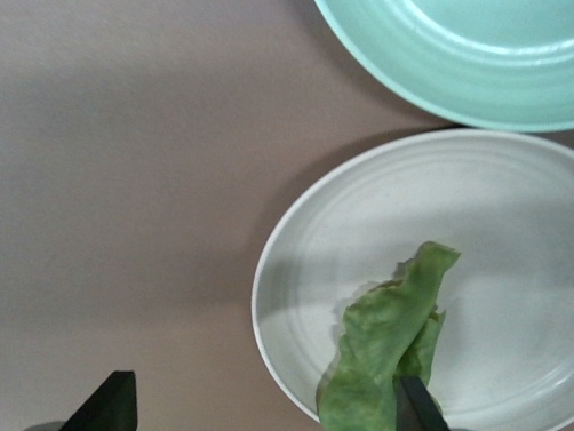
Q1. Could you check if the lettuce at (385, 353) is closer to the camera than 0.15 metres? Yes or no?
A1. no

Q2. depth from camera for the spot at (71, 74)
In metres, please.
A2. approx. 0.218 metres

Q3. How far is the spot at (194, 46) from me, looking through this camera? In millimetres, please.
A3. approx. 205 millimetres

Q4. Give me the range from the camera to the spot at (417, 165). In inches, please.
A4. approx. 8.1 inches

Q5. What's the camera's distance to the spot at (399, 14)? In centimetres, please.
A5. approx. 17.9 centimetres

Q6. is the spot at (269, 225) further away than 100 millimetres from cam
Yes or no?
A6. yes

